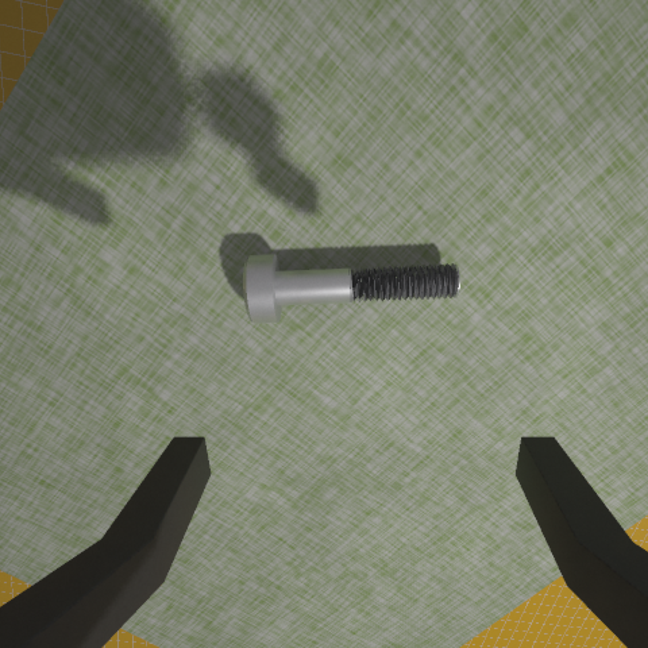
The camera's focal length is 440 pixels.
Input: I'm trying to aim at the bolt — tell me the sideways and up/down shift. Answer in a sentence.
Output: For the TCP to aim directly at the bolt, the required in-plane correction is 1.0 cm left and 1.3 cm up.
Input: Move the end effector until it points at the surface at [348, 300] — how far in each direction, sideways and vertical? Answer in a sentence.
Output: For a straight-on approach to the surface at [348, 300], shift the end effector 0.5 cm left and 0.6 cm up.
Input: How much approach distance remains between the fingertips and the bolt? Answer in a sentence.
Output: The forward distance from the fingertips along the approach axis to the bolt is 9.4 cm.
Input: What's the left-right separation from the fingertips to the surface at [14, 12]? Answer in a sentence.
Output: The lateral move that lines the hand up with the surface at [14, 12] is 13.4 cm left.
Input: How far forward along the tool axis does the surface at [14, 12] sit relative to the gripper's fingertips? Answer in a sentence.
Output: The approach-axis offset between the TCP and the surface at [14, 12] is 11.2 cm.
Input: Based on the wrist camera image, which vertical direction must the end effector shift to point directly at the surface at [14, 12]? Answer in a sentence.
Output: From the wrist cam's viewpoint, getting the tool on the surface at [14, 12] means going up.
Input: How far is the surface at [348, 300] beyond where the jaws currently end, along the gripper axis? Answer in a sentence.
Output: Counting only the direction the gripper points, the surface at [348, 300] is ahead of the jaw tips by 9.6 cm.
